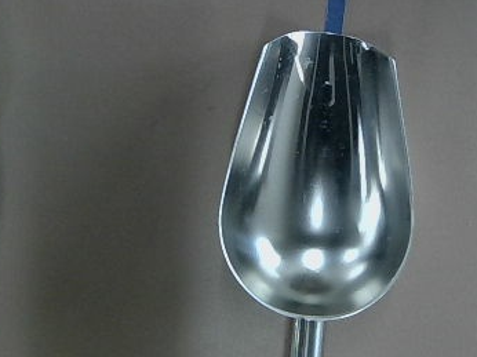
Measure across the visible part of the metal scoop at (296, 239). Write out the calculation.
True span: about 9.9 cm
Edge pixels: (221, 239), (408, 239)
Apparent span = 408 - 221 = 187 px
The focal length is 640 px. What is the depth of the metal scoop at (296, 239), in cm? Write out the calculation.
Depth = focal length * true span / apparent span = 640 * 9.9 / 187 = 33.9 cm
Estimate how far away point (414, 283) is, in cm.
36.0
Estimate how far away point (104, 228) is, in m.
0.356
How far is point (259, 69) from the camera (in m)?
0.341
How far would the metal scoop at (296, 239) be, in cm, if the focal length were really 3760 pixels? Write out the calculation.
Depth = focal length * true span / apparent span = 3760 * 9.9 / 187 = 199.1 cm
